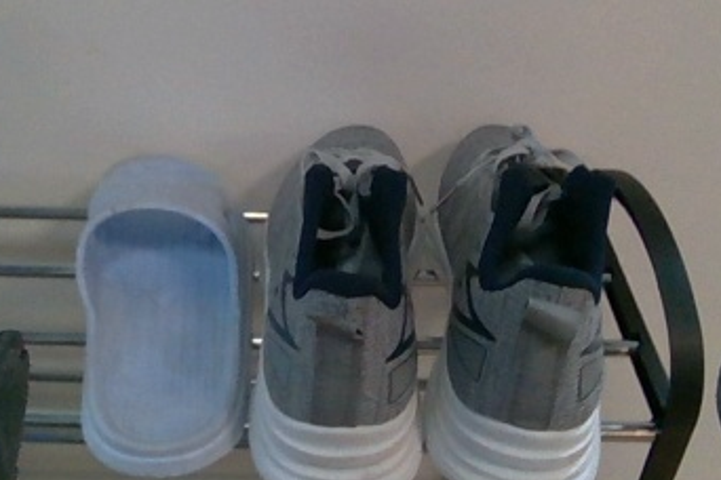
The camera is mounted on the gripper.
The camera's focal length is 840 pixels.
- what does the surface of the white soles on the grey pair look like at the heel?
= horizontal ridges
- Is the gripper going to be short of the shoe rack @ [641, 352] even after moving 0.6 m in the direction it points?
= no
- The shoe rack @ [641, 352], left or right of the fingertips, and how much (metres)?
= 0.167 right
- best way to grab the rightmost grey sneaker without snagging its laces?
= pinch the heel collar from behind
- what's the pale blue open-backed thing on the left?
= a slip-on slipper
